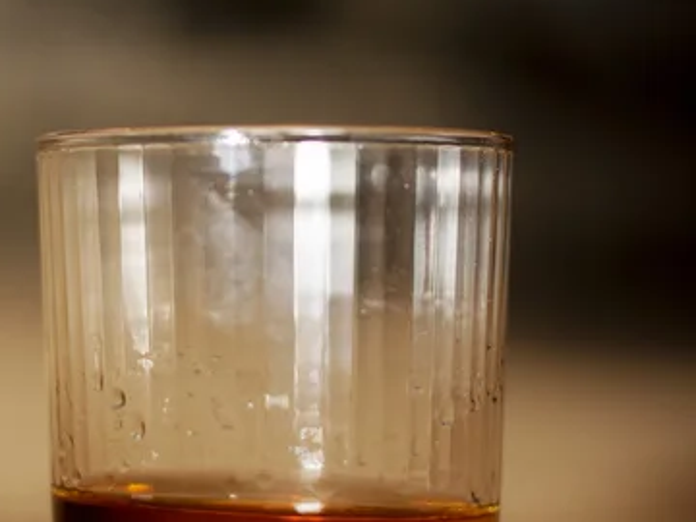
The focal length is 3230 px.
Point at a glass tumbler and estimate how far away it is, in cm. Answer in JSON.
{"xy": [275, 405], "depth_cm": 53.4}
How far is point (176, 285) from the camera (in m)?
0.540
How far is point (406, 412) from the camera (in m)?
0.541
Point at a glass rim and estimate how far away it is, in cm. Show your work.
Pixel: (269, 136)
Opposite edges: (37, 140), (509, 136)
Span in the image = sqrt((509 - 37)**2 + (140 - 136)**2) = 472 px
Actual span ~ 7.9 cm
Distance from the camera = focal length * actual span / span in the image = 3230 * 7.9 / 472 = 54.1 cm
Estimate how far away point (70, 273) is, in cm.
55.4
